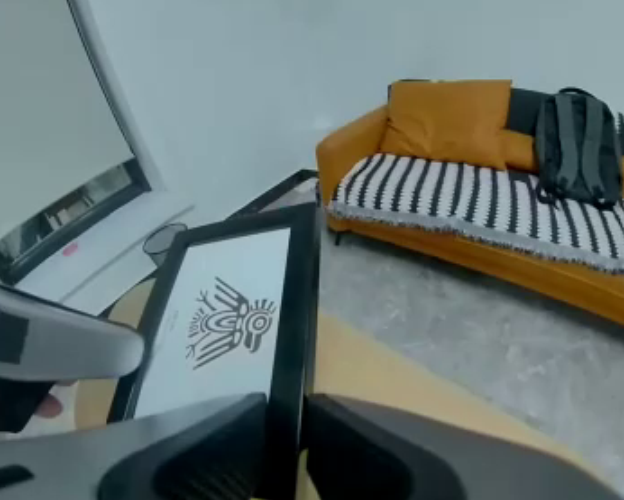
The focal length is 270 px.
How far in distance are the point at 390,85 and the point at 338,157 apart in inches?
22.34

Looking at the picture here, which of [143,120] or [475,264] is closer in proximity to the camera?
[475,264]

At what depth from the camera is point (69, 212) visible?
3.596ft

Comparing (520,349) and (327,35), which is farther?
(327,35)

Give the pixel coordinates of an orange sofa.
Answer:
(550,275)

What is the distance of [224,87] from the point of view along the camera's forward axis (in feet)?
4.007

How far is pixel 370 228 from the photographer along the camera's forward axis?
3.373ft

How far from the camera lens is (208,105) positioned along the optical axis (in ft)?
3.930

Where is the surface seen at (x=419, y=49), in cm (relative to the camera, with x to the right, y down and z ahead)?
(49.9, -90.6, 105.4)

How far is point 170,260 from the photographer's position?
0.518 ft

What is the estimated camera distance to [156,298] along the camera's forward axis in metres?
0.144

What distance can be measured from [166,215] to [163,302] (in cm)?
127.4

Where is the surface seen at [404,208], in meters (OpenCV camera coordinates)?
(0.308, -0.138, 0.882)

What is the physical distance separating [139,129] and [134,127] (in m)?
0.048

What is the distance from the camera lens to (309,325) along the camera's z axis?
0.121m

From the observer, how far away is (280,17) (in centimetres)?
129.3

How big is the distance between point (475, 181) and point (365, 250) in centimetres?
55.9

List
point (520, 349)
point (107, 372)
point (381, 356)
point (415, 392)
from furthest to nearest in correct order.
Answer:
point (520, 349)
point (381, 356)
point (415, 392)
point (107, 372)
